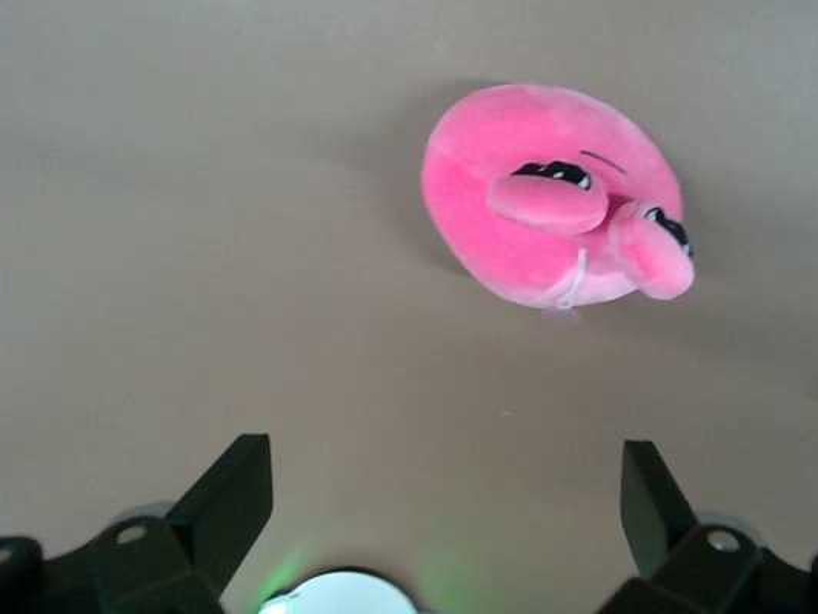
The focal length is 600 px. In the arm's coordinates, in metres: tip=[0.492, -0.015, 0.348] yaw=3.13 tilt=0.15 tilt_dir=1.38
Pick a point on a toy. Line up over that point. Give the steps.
Toy: pixel (555, 200)
Where the gripper would land: (477, 261)
Gap right in the image ≈ 0.044 m
Gap up in the image ≈ 0.052 m
Image right, in the arm's axes = (cos(yaw), sin(yaw)) = (cos(3.13), sin(3.13)) = (-1.000, 0.012)
Image up, in the arm's axes = (-sin(yaw), cos(yaw)) = (-0.012, -1.000)
Move = gap right × image right + gap up × image up = 0.044 × (-1.000, 0.012) + 0.052 × (-0.012, -1.000) = (-0.045, -0.051) m
Goal = tip + move = (0.492, -0.015) + (-0.045, -0.051) = (0.447, -0.066) m
Distance to move = √((-0.045)² + (-0.051)²) = 0.068 m
Lined up before moving (within 0.02 m)? 0.068 ≥ 0.02, so no
